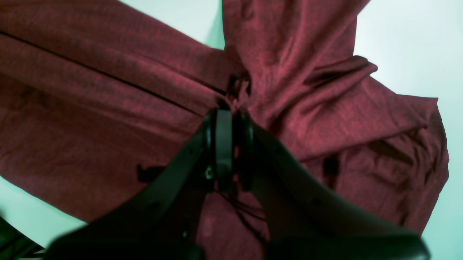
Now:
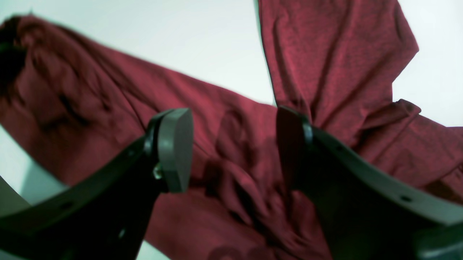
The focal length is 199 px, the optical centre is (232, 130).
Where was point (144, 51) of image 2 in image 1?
out of view
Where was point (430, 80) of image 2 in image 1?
[377, 20]
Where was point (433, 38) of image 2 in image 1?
out of view
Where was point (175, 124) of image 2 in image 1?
on the gripper
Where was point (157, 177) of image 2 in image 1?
on the gripper
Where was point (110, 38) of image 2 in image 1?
out of view
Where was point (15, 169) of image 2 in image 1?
out of view
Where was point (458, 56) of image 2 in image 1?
out of view
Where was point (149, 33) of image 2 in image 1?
out of view
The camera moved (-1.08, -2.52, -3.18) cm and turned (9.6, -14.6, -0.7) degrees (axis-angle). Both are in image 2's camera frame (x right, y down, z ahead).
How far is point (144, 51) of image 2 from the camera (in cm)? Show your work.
Match in image 1: out of view, so can't triangulate
Estimated depth ≈ 22.7 cm
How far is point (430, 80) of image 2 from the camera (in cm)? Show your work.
Match in image 1: (377, 20)
Lens distortion: small
Without the rotation = (377, 20) rotated by (-9.6, 14.6, 0.7) degrees = (457, 41)
Parallax in y = 41 − 80 = -39 px
Pixels from centre = 41 − 130 = -89 px
Depth = (focal length × move down − pixels from centre × move ahead) / parallax = (199 × (-2.52) − (-89) × (-3.18)) / (-39) = (-501.48 − 283.02) / (-39) = -784.5 / (-39) = 20.1 cm
